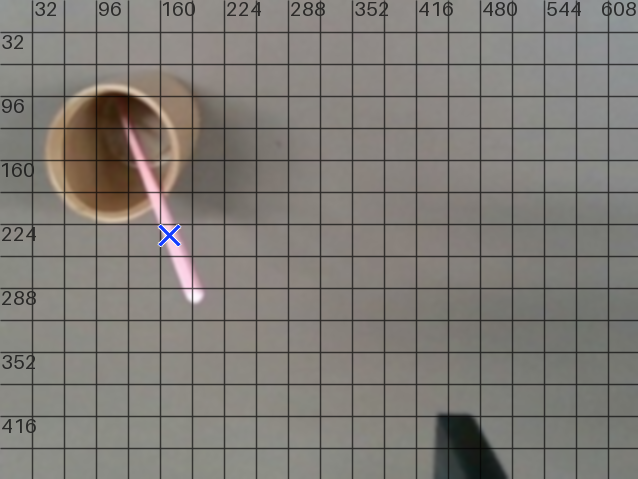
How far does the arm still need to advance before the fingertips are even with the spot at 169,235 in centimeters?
about 24.8 centimetres
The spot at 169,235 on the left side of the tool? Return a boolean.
true
